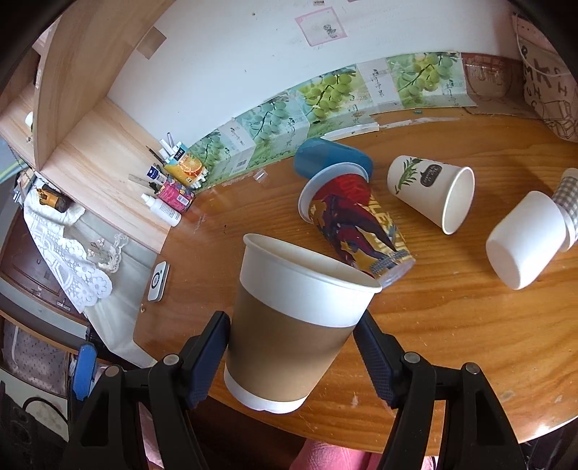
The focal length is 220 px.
Query: Work out how far the point at (390,396) is from the camera's viewpoint. I need it in centimetres. Round it. Number only.
Result: 6
Query: How far does the point at (303,364) sit from the point at (449,109)? I need it in centimetres. Round it. Number only.
Result: 46
Query: Depth of the point at (449,109) from the viewer? I need it in centimetres. Round it. Number only.
Result: 26
Query: The point at (303,364) is less than 5 centimetres from camera, true? Yes or no?
Result: no
Query: is the point at (342,143) nearer to camera compared to the point at (185,197)
Yes or no?
Result: yes
